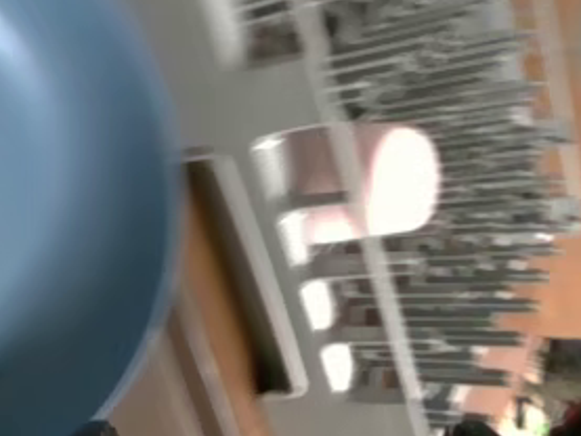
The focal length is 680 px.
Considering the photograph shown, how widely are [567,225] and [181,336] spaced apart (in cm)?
55.9

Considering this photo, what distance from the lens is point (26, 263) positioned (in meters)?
0.282

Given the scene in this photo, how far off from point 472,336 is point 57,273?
35.2 cm

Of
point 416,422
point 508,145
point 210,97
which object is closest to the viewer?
point 210,97

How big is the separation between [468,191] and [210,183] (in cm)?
33.8

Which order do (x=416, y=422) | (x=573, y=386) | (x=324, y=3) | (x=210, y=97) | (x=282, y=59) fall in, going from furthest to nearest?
(x=573, y=386) > (x=324, y=3) > (x=416, y=422) > (x=210, y=97) > (x=282, y=59)

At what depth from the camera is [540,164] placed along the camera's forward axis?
28.81 inches

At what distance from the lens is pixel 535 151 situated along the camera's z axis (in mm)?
708

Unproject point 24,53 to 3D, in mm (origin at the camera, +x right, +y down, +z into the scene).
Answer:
(-108, -67, 275)

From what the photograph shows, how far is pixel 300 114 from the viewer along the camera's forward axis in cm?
31.2

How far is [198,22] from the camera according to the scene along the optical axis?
313 mm

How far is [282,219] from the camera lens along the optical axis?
1.126 ft

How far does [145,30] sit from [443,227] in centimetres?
35.6

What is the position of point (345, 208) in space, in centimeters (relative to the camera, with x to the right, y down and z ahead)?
(2.6, -0.5, 33.2)

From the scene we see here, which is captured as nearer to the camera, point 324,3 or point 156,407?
point 156,407

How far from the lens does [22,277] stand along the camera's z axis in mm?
279

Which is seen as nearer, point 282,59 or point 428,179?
point 282,59

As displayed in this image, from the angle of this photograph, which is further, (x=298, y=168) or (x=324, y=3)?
(x=324, y=3)

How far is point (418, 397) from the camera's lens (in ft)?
1.187

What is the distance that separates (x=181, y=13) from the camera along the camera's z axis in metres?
0.316

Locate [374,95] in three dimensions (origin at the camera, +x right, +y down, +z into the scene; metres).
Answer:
(0.066, -0.097, 0.537)

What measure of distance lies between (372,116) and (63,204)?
0.289 metres

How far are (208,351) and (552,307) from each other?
2.395ft
